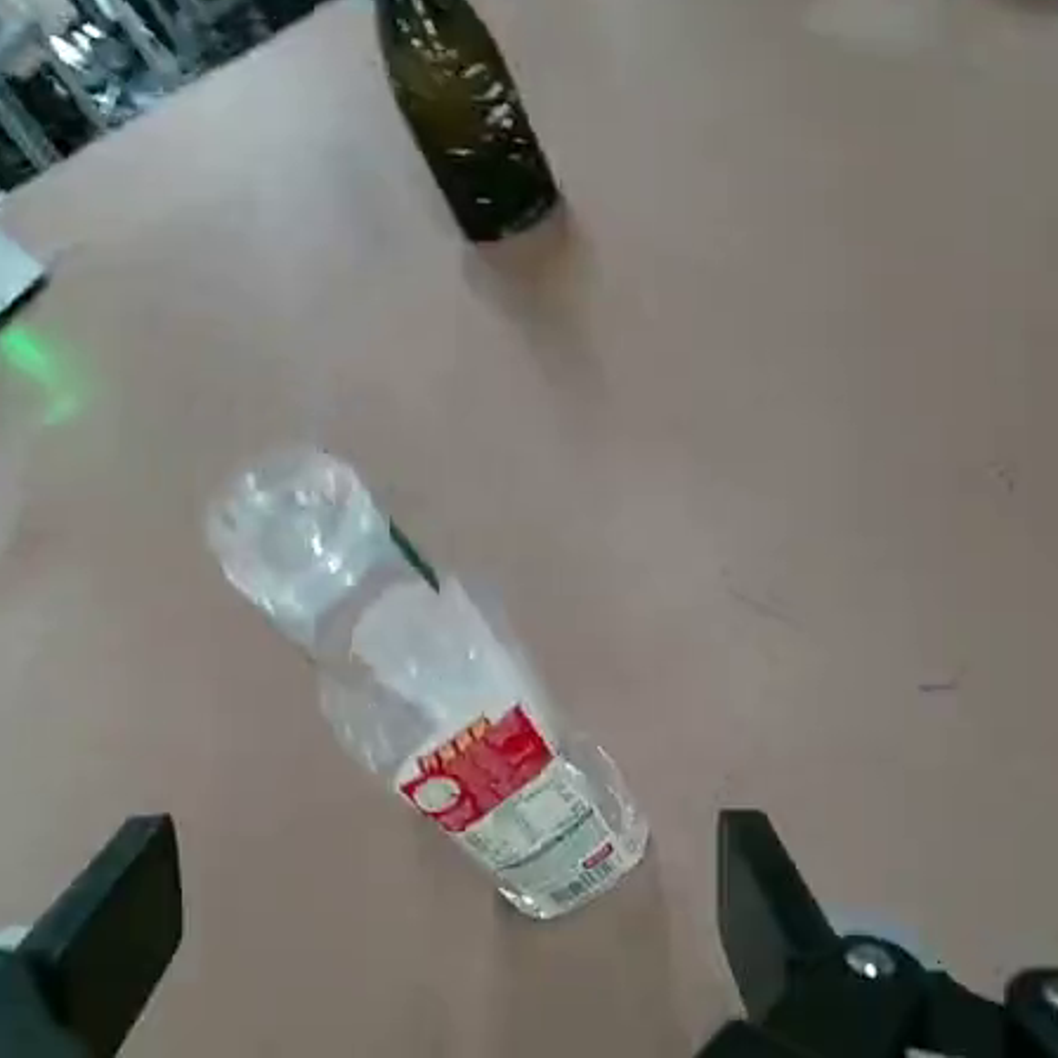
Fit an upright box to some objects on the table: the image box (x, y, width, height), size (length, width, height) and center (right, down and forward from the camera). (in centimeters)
1. clear plastic bottle: [208, 449, 439, 470]; [6.4, 5.9, 18.4]; [-2.1, 6.0, 29.4] cm

